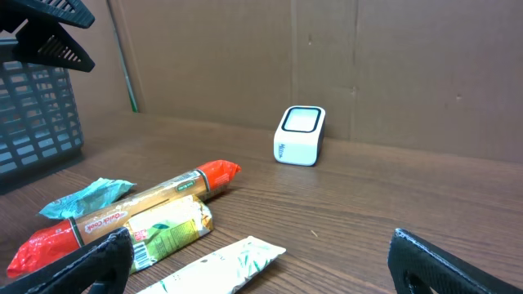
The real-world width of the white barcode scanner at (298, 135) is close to 9.3 centimetres.
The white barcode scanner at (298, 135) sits 52.3 centimetres from the camera.
